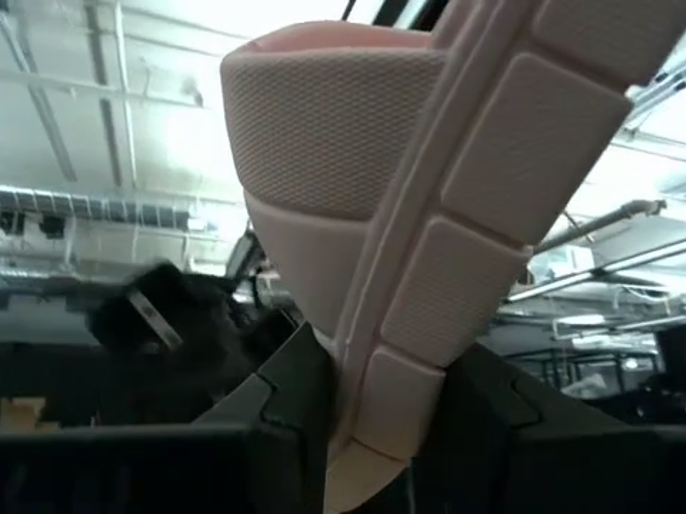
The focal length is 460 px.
The distance from the camera to the surface at (59, 443) is 0.034 m.
The estimated depth of the surface at (127, 419) from the camera is 0.255 m.
Checking the surface at (176, 249) against the surface at (269, 116), the one with less depth is the surface at (269, 116).
Comparing how far the surface at (335, 133) and the surface at (135, 240) are from the camera, the nearer is the surface at (335, 133).
From the viewpoint of this photo, the surface at (70, 284) is 4.530 m away.
